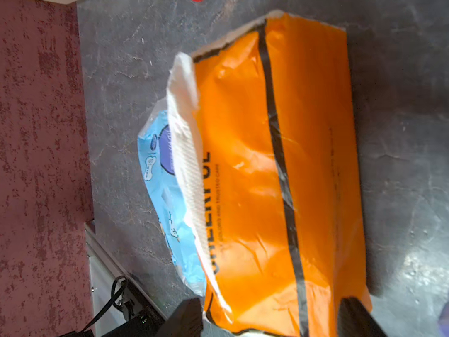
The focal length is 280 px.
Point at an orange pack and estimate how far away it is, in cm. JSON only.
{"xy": [260, 107], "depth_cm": 11.7}
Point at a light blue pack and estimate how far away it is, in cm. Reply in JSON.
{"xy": [155, 154], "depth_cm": 24.7}
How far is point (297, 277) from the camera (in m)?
0.120
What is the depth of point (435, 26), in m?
0.136
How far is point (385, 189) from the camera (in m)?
0.162
